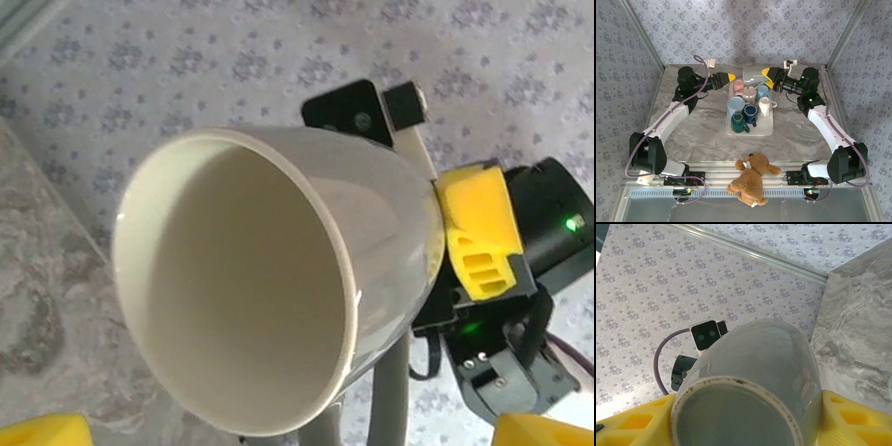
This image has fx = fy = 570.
In the left-right direction, the mug located at (x=276, y=275) is displaced from the claw by 0.2 inches left.
The forward distance from the fingertips along the gripper's axis to the mug located at (x=276, y=275) is 3.8 inches.
